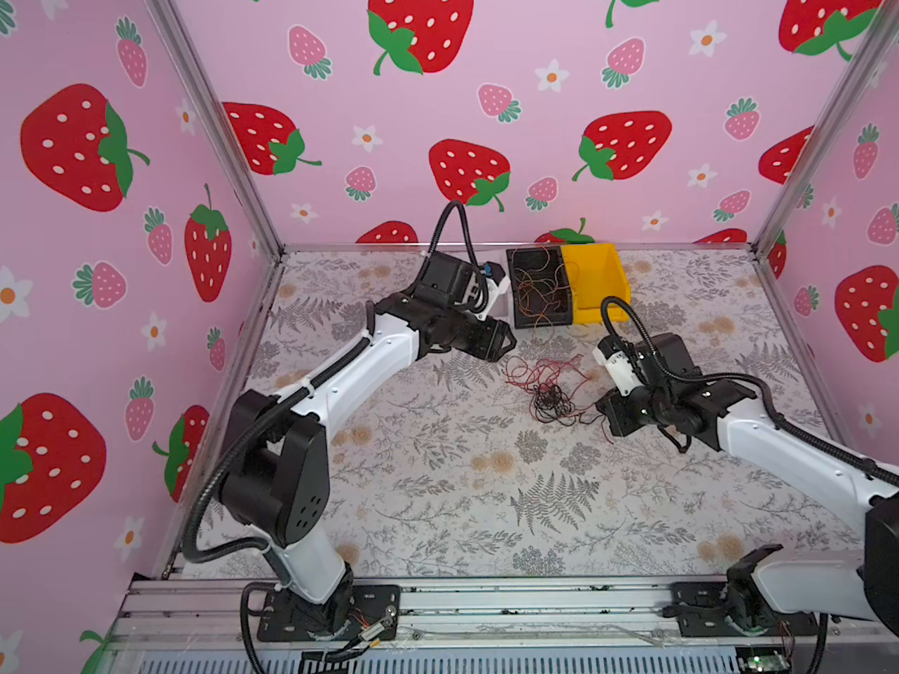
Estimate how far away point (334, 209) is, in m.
1.19
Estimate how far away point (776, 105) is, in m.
1.00
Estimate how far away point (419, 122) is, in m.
1.02
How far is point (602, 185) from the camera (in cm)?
114.6
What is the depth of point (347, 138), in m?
1.05
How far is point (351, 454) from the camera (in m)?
0.92
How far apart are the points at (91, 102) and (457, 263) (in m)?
0.55
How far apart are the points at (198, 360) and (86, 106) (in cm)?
48.8
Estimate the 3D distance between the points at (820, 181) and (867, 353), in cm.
38.3
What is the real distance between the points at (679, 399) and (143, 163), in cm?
88.5
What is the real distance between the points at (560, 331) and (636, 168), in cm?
39.1
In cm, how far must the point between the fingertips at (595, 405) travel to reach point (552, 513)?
19.2
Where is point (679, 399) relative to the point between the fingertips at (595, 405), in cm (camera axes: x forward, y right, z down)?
-20.3, 6.9, -5.1
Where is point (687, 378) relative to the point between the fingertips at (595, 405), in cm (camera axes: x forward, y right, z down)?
-19.6, 8.1, -7.7
